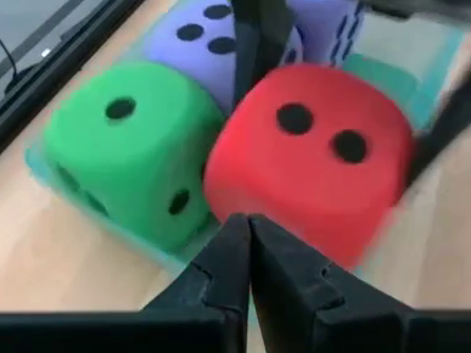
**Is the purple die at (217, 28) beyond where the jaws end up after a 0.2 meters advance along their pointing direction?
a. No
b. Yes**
a

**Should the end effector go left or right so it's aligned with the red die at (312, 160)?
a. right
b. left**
a

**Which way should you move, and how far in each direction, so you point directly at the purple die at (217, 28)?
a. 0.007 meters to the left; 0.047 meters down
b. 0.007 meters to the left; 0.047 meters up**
b

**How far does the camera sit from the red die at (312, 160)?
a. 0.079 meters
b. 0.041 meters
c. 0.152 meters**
c

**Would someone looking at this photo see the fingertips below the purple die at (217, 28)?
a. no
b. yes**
b

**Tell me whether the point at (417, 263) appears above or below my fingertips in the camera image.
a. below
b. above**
a

